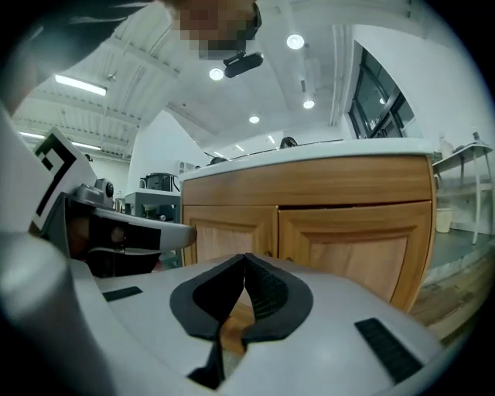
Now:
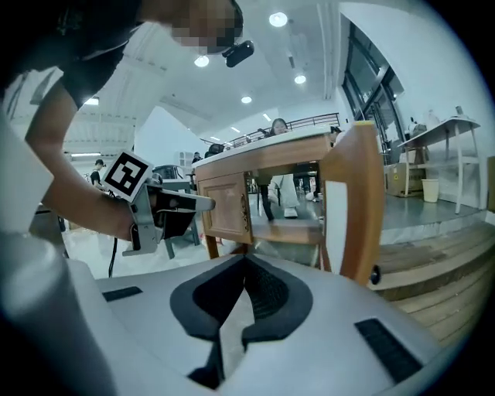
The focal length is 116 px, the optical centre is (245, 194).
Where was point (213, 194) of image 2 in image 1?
[205, 230]
